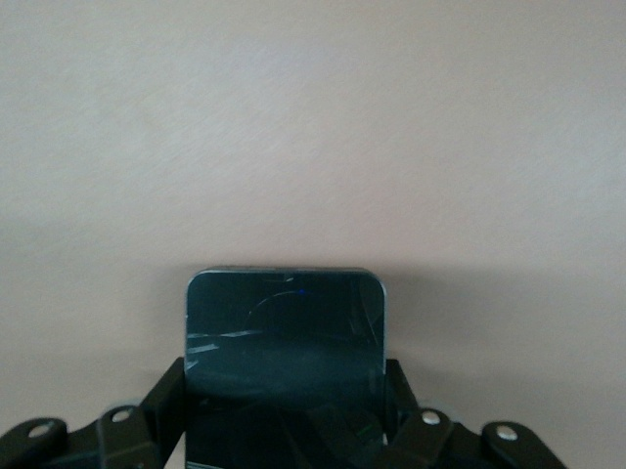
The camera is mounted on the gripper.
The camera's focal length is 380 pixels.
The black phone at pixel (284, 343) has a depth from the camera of 13.7cm.
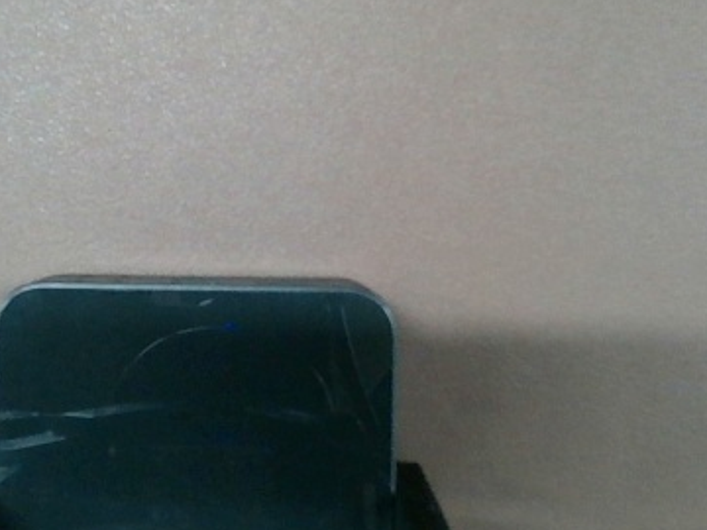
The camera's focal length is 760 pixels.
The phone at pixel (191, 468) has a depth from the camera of 13.6cm.
